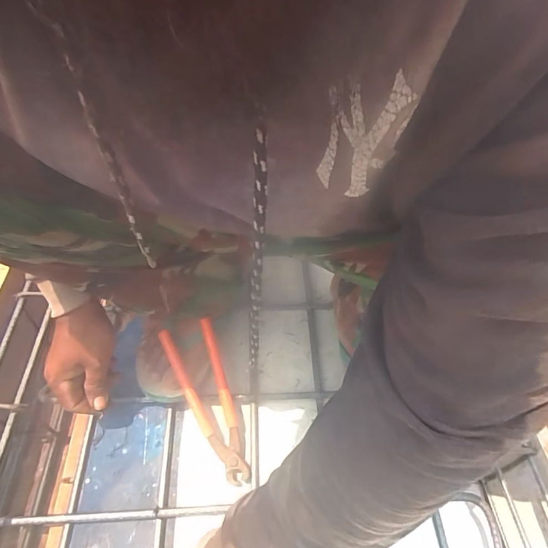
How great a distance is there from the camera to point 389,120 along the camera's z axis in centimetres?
15.7

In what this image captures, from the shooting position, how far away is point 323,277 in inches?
27.92

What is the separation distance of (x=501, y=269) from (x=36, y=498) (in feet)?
2.176

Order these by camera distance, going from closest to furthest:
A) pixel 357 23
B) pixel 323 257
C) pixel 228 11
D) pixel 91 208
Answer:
pixel 357 23 < pixel 228 11 < pixel 91 208 < pixel 323 257

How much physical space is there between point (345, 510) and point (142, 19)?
0.988 ft

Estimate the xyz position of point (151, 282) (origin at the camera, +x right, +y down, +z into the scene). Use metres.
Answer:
(-0.157, 0.010, 0.496)

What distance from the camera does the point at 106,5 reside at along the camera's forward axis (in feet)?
0.570

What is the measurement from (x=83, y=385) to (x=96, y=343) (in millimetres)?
60

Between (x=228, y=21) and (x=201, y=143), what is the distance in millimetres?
69

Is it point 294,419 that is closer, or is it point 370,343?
point 370,343

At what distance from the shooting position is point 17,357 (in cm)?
55.8

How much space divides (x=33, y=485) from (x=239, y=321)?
39.3 cm

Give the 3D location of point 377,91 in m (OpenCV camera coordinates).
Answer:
(0.041, -0.072, 0.152)

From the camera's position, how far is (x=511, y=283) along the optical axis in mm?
166

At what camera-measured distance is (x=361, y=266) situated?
375 mm

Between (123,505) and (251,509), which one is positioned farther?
(123,505)

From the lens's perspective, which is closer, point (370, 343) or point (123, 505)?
point (370, 343)

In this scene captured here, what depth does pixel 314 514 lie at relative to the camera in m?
0.269

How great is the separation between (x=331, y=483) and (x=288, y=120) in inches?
9.15

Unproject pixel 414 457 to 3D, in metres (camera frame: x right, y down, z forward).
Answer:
(0.081, 0.106, 0.223)

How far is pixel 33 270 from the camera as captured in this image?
400 mm

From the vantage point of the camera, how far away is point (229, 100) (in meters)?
0.201

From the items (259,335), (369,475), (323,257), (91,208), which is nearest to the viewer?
(369,475)
